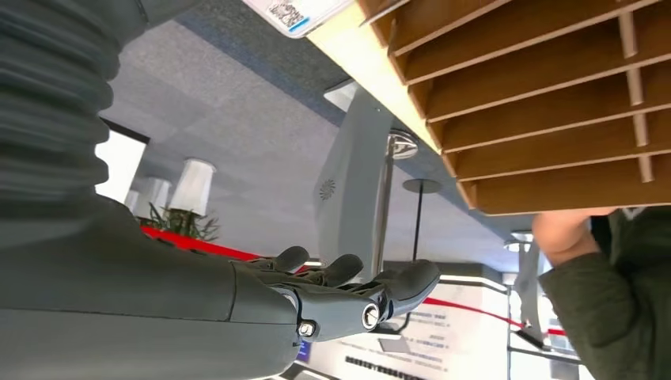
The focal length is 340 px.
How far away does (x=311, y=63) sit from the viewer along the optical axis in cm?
145.2

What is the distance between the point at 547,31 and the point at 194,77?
1798mm

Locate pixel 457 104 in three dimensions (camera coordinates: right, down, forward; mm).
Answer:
(73, -54, 202)

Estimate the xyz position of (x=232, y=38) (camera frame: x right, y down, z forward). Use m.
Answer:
(-0.417, -0.635, 1.380)

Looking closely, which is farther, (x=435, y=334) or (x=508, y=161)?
(x=435, y=334)

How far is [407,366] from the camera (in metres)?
5.016

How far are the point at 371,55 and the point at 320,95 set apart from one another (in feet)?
4.611

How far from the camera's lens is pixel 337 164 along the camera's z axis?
140.8 centimetres

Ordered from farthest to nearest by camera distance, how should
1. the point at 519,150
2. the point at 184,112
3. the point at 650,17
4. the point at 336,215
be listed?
the point at 184,112, the point at 336,215, the point at 519,150, the point at 650,17

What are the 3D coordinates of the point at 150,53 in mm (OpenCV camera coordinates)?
(-845, -648, 1552)

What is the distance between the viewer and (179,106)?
1983mm

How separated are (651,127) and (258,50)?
4.774 ft

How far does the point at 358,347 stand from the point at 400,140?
15.359 ft

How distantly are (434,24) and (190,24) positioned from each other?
1.445 metres

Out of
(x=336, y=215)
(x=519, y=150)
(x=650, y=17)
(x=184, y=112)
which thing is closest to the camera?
(x=650, y=17)

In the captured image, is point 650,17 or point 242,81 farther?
point 242,81

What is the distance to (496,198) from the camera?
0.796ft

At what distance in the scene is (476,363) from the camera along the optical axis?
14.771ft

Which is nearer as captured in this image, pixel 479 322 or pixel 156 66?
pixel 156 66

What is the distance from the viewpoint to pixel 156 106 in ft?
6.619

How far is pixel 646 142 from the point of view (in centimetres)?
17.2

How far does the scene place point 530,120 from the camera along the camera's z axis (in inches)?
7.63

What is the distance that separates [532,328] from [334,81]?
272.0cm
